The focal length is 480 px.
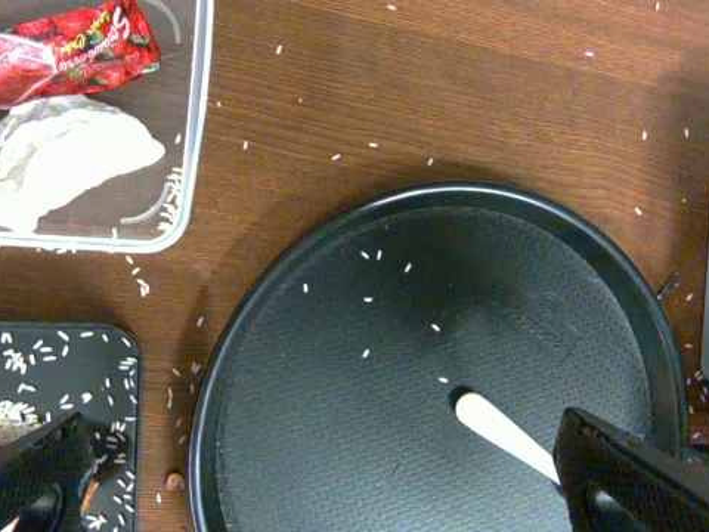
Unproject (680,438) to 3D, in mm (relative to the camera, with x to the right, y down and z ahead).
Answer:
(247, 131, 376)

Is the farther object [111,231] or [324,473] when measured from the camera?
[324,473]

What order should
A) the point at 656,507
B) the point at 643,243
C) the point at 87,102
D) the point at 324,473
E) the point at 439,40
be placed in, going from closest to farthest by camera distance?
the point at 656,507
the point at 87,102
the point at 324,473
the point at 439,40
the point at 643,243

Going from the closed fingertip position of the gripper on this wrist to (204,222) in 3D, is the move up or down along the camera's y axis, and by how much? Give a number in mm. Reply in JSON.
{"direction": "up", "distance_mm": 62}

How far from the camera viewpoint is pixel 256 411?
0.310m

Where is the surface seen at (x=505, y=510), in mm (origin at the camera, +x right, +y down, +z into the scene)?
(110, 179, 356)

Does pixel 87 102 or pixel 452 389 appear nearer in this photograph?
pixel 87 102

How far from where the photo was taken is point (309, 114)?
0.325 metres

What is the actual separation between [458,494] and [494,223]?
0.642ft

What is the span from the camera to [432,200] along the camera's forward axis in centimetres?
33.2

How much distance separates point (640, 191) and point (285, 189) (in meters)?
0.283

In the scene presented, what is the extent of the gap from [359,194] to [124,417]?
210 mm

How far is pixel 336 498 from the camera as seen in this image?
1.062 ft

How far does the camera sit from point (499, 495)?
355mm

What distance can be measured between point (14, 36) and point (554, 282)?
38.9 cm

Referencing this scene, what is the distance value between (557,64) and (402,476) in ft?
1.075

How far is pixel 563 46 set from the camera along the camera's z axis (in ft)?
1.234

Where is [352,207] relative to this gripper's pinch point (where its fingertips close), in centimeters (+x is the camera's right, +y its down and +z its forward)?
(0.4, -7.2, 21.7)

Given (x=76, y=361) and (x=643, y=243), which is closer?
(x=76, y=361)

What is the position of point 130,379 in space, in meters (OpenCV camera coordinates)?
(-0.140, 0.070, 0.290)

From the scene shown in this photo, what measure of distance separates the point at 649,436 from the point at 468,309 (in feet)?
0.609

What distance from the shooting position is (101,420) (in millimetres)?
286

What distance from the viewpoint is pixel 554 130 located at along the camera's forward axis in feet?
1.224

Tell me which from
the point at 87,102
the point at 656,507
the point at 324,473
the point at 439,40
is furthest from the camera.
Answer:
the point at 439,40

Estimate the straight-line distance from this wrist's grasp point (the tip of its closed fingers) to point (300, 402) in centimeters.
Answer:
23.2

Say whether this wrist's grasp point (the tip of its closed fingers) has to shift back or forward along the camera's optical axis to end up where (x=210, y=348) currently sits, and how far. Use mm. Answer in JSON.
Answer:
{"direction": "forward", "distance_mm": 210}

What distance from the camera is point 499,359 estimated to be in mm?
356
